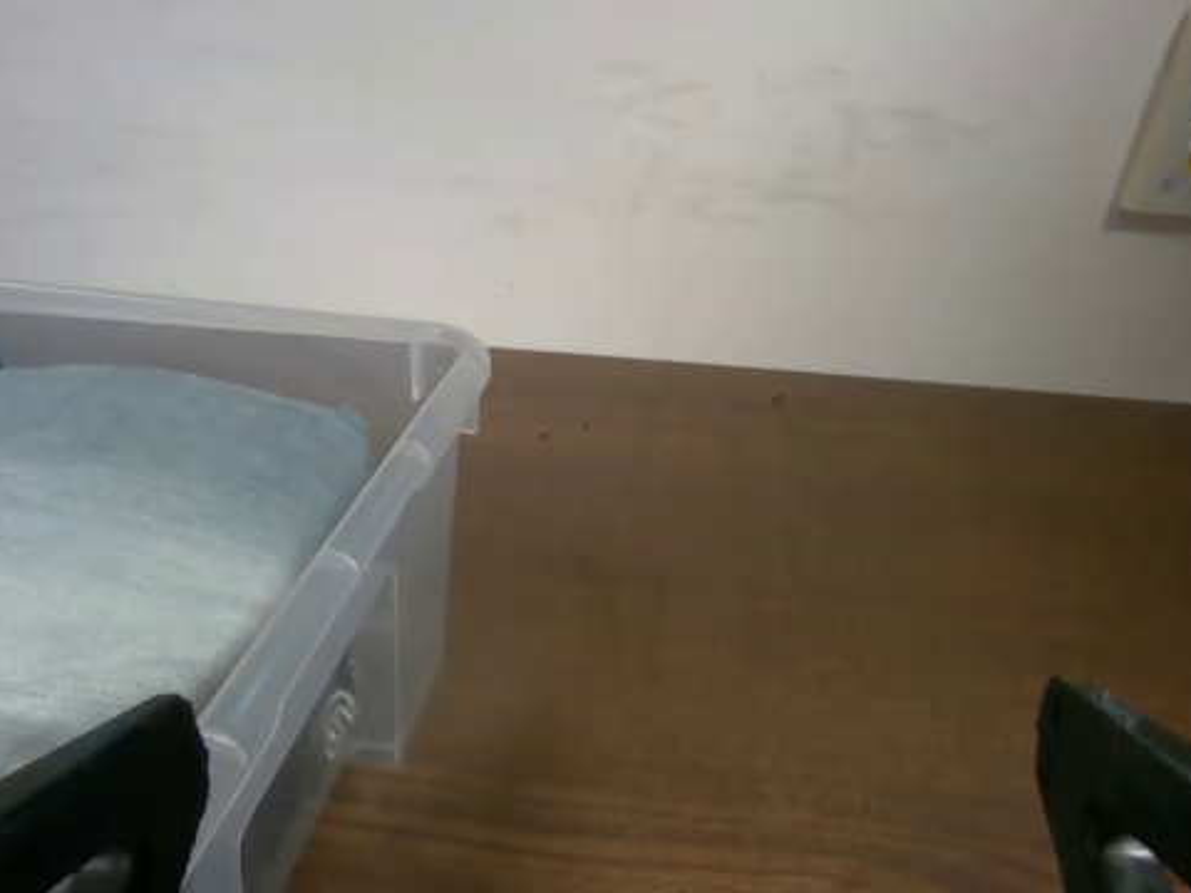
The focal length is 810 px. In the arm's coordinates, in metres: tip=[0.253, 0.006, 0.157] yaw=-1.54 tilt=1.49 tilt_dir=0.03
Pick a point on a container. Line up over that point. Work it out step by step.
Container: pixel (281, 693)
Where the gripper would land: below the picture
Gap right in the picture ≈ -0.059 m
Gap up in the picture ≈ 0.049 m
Picture right, in the arm's axes = (cos(yaw), sin(yaw)) = (cos(-1.54), sin(-1.54)) = (0.031, -1.000)
Picture up, in the arm's axes = (-sin(yaw), cos(yaw)) = (1.000, 0.031)
Move = gap right × picture right + gap up × picture up = -0.059 × (0.031, -1.000) + 0.049 × (1.000, 0.031) = (0.047, 0.061) m
New position = tip + move = (0.253, 0.006) + (0.047, 0.061) = (0.300, 0.067) m
Distance to move = √(0.047² + 0.061²) = 0.077 m
Lined up to begin with (within 0.02 m)? 0.077 ≥ 0.02, so no
